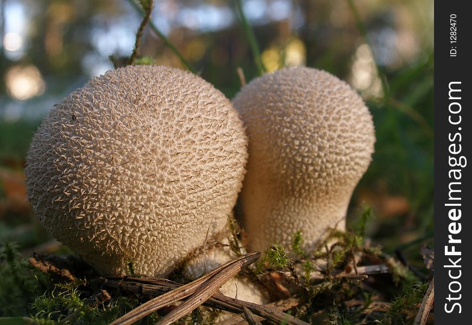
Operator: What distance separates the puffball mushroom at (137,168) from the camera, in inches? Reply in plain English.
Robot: From where the picture was taken, the puffball mushroom at (137,168) is about 3.7 in away.
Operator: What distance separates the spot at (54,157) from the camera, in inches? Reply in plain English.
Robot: From where the picture was taken, the spot at (54,157) is about 3.7 in away.
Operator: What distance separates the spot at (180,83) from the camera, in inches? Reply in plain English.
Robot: From where the picture was taken, the spot at (180,83) is about 3.9 in away.
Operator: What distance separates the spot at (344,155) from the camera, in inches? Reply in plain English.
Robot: From where the picture was taken, the spot at (344,155) is about 4.0 in away.
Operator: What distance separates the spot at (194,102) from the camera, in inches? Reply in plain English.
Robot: From where the picture was taken, the spot at (194,102) is about 3.8 in away.
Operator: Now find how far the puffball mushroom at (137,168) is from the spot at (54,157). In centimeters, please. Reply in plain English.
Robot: The real-world distance between the spot at (54,157) and the puffball mushroom at (137,168) is approximately 1.5 cm.
